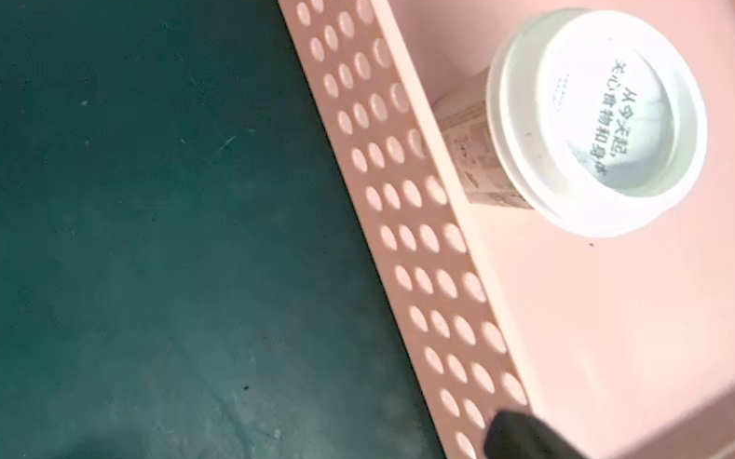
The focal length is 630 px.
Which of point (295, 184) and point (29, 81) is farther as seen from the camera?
point (295, 184)

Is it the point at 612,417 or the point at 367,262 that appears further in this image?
the point at 612,417

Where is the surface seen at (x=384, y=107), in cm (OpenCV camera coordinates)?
(0.5, -4.0, 22.3)

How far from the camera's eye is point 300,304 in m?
0.261

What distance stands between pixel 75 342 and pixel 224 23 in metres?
0.132

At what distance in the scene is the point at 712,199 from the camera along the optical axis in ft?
1.153

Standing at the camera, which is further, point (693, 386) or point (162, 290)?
point (693, 386)

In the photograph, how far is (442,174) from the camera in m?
0.196

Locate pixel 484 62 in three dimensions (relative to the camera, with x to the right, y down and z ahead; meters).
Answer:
(0.050, -0.072, 0.301)

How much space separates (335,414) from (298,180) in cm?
8.6

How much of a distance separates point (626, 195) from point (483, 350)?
2.52 inches

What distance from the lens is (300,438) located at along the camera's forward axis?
259 mm

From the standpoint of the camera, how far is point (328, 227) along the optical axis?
0.268 m

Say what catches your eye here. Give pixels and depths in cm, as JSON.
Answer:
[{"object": "basket wall", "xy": [330, 59], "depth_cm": 23.6}]

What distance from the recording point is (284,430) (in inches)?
10.11

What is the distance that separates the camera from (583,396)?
1.026 feet

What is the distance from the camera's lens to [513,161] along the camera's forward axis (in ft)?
0.738

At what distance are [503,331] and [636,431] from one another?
147mm
